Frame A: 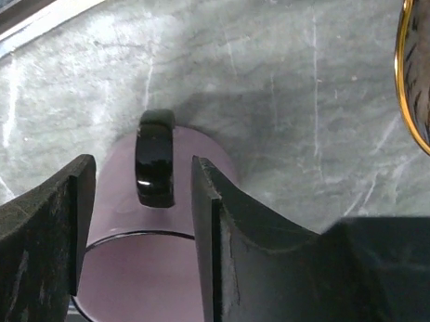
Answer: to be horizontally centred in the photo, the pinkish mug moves right.
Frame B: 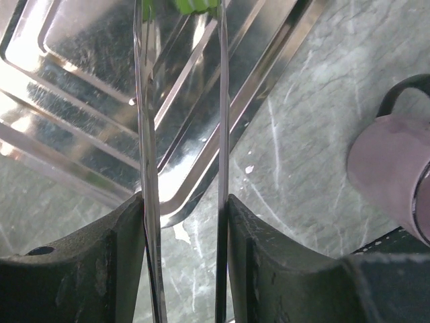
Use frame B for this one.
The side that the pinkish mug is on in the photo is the right.
